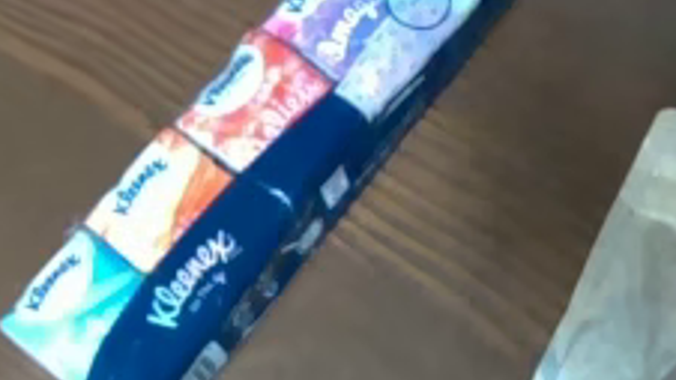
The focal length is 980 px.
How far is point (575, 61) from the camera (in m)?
0.452
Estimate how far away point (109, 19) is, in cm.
48.1
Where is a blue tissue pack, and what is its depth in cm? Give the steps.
Pixel: (294, 124)
Edges: (207, 87), (350, 201)
Span in the image = √((350 - 207)² + (201 - 87)²) = 183 px
Real span ≈ 7.8 cm
Distance = focal length × real span / span in the image = 980 × 7.8 / 183 = 41.8 cm
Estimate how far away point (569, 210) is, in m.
0.434
